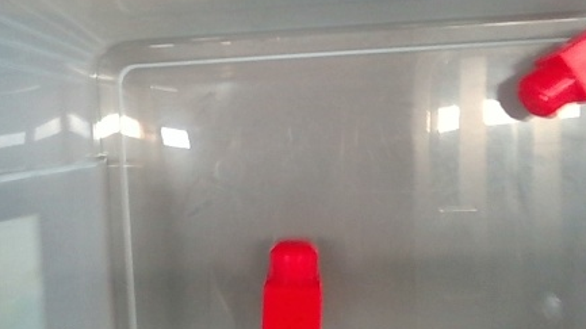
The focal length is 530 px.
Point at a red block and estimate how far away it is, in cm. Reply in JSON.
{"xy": [293, 302], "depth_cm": 27.4}
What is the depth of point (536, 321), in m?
0.296
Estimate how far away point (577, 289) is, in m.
0.293
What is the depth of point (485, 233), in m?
0.297
